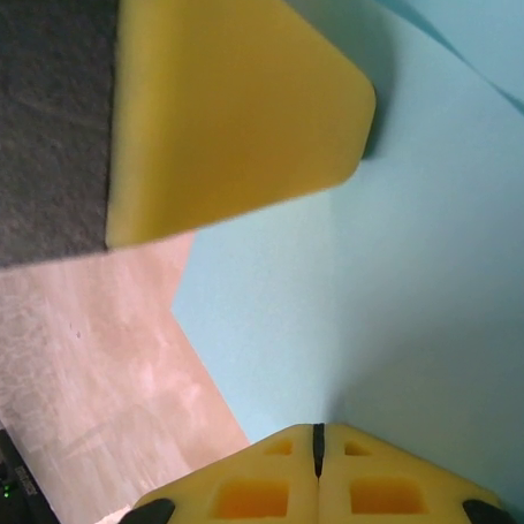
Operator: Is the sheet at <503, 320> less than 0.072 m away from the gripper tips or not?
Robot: yes
